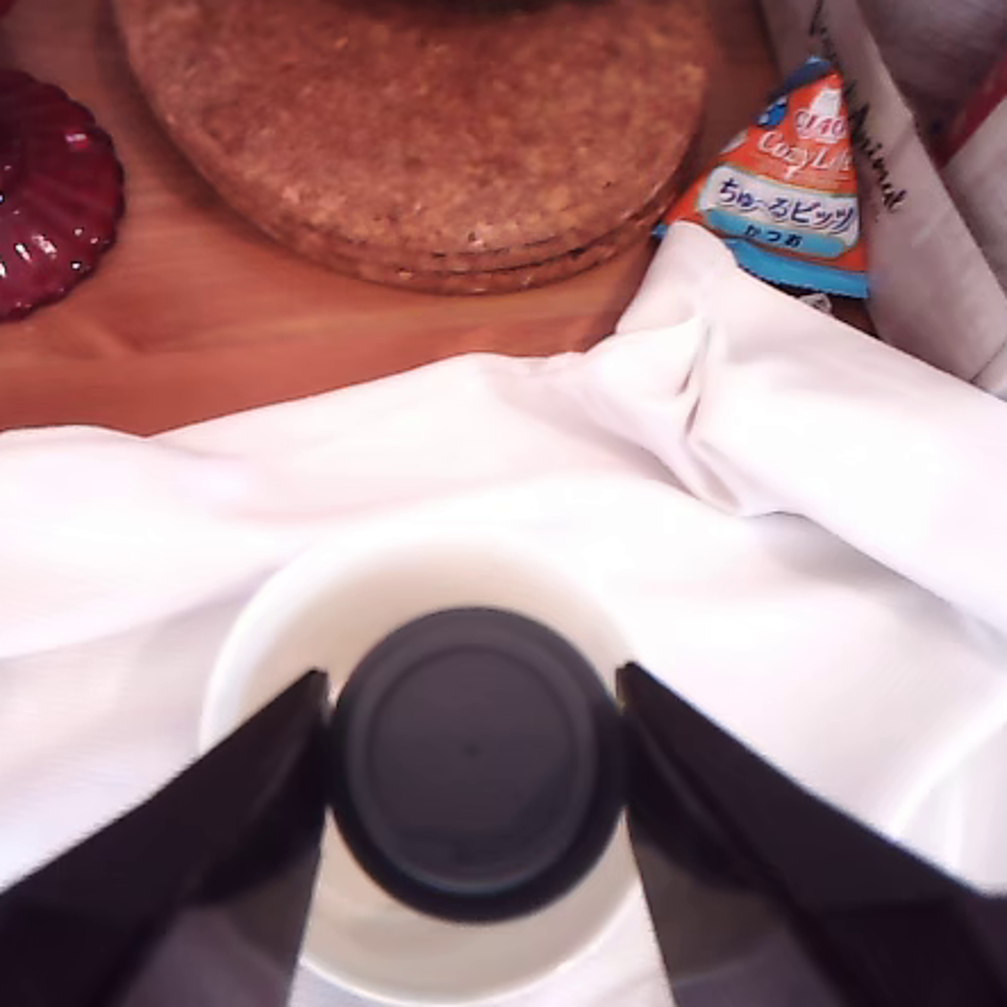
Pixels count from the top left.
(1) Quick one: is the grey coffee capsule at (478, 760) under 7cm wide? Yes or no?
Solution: Yes
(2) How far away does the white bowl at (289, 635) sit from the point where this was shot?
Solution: 19.1cm
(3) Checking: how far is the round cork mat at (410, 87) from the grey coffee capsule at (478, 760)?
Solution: 24.9cm
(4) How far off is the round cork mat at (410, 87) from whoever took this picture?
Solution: 31.2cm
